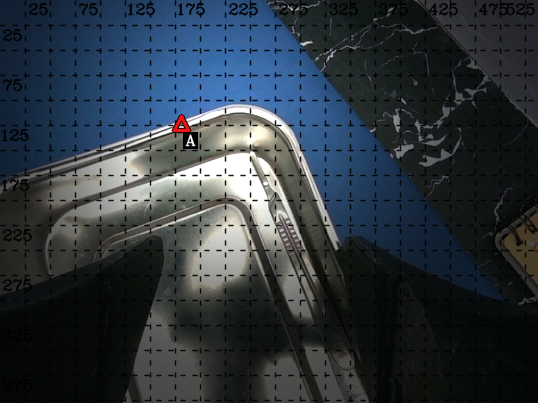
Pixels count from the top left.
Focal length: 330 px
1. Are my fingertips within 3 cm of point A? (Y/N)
N
